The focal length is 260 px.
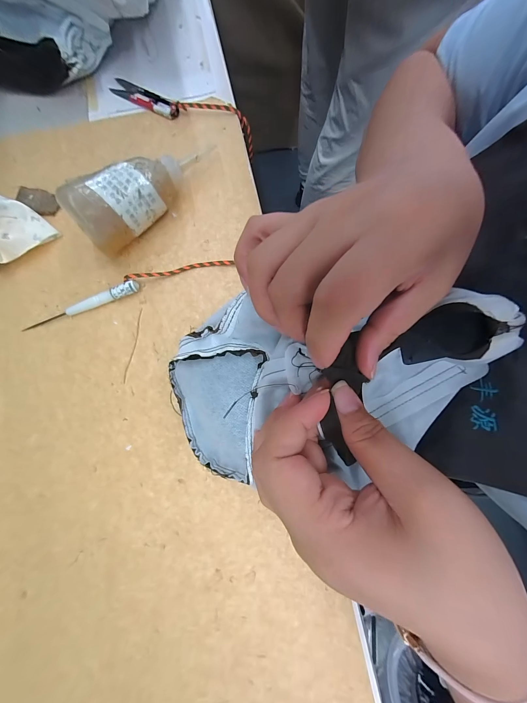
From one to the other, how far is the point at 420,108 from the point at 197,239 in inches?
9.19

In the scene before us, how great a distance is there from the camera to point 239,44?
0.802 meters

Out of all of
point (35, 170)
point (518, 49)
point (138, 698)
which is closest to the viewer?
point (518, 49)

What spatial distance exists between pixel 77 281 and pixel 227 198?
7.73 inches

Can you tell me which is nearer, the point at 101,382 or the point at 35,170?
the point at 101,382

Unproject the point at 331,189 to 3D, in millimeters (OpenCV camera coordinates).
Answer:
(191, -456, 731)

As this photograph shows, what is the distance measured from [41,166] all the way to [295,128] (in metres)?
1.129

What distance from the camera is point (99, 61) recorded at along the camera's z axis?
0.341m

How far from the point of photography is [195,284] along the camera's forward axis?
0.940ft

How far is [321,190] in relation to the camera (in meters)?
0.740

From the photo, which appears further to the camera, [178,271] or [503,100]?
[178,271]

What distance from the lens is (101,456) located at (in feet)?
0.840

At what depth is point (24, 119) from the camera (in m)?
0.348

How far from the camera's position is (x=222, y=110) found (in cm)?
32.1

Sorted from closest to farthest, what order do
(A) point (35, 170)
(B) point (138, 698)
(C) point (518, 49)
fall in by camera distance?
(C) point (518, 49)
(B) point (138, 698)
(A) point (35, 170)

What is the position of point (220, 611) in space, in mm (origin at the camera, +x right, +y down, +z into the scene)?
(-38, 229, 229)

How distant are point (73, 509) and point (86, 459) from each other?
45 millimetres

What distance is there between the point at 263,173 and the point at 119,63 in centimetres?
110.5

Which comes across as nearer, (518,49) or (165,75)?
(518,49)

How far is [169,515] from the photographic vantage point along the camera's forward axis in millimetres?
244

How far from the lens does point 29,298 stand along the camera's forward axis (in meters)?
0.289

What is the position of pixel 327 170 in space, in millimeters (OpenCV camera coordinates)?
(169, -475, 682)

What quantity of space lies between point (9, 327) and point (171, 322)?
0.578 ft
